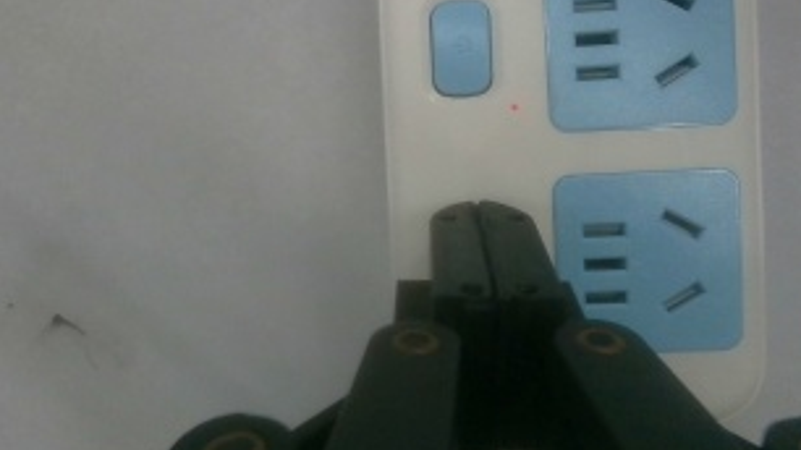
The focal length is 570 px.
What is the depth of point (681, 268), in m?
0.104
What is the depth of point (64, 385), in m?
0.144
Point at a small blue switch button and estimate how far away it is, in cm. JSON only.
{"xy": [459, 48], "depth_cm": 10.6}
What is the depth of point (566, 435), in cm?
6.9
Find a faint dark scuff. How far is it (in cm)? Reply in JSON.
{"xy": [61, 325], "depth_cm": 14.4}
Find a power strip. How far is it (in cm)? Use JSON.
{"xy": [459, 158], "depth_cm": 10.7}
